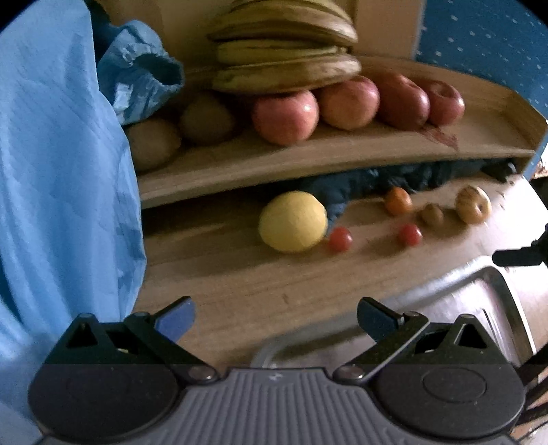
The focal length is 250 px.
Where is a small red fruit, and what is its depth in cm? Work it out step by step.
Pixel: (339, 238)
Opposite edges: (334, 251), (346, 228)
Size in the image = sqrt((346 - 334)**2 + (251 - 228)**2) = 26 px
Real size ~ 2.4 cm
Distance from the camera = focal length * real size / size in the image = 250 * 2.4 / 26 = 23.1 cm
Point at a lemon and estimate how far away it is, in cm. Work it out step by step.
Pixel: (294, 220)
Opposite edges: (259, 221), (327, 221)
Size in the image = 327 - 259 = 68 px
Real size ~ 6.0 cm
Distance from the camera = focal length * real size / size in the image = 250 * 6.0 / 68 = 22.1 cm
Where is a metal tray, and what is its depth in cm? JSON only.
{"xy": [476, 288], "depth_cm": 20.8}
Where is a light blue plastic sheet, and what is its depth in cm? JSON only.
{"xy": [73, 252], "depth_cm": 13.3}
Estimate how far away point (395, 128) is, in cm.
24.7
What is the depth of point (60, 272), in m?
0.128
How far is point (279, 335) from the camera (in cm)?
18.5
